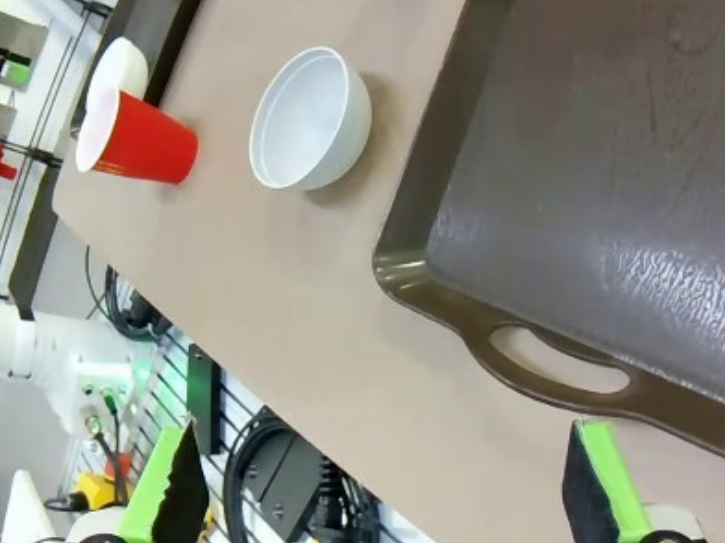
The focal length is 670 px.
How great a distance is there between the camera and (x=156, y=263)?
2.333 feet

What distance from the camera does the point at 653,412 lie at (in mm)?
280

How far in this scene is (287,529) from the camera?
2.204 ft

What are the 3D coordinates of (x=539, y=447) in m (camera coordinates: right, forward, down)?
(0.094, 0.344, 0.095)

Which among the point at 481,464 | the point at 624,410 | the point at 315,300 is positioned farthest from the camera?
the point at 315,300

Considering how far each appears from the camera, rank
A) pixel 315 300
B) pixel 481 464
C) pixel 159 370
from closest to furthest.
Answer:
1. pixel 481 464
2. pixel 315 300
3. pixel 159 370

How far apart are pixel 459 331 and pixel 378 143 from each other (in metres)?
0.18

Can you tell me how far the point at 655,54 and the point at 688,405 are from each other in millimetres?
191

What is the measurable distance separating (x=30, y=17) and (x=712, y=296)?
4.02m

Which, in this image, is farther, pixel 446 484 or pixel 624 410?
pixel 446 484

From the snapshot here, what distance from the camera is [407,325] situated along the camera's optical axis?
1.413 feet

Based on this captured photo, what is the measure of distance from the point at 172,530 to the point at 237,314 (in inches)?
18.15

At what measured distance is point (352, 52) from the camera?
53.9cm

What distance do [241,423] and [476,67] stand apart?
528mm

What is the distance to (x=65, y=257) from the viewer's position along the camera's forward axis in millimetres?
3553

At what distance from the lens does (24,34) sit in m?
3.41

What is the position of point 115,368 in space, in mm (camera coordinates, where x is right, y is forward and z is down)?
(-371, 958, 147)

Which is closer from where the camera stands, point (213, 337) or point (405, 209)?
point (405, 209)

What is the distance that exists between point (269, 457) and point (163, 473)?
0.61 m

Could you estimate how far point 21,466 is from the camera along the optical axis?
356.7 cm

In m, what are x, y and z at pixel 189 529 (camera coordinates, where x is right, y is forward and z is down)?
(-0.035, 0.128, 0.053)

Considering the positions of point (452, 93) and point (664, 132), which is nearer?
point (664, 132)

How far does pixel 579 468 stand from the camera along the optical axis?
0.12m
